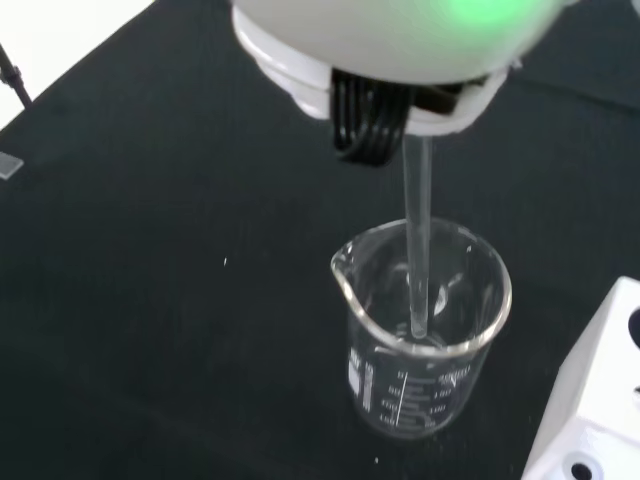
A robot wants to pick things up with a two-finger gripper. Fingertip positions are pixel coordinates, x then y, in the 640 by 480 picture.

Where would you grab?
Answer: [[365, 199], [451, 211]]

